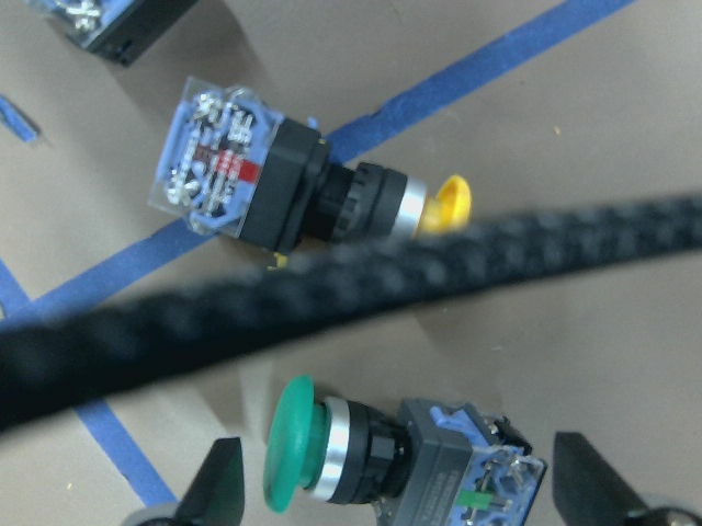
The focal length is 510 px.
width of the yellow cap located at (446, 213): 1.1 centimeters.
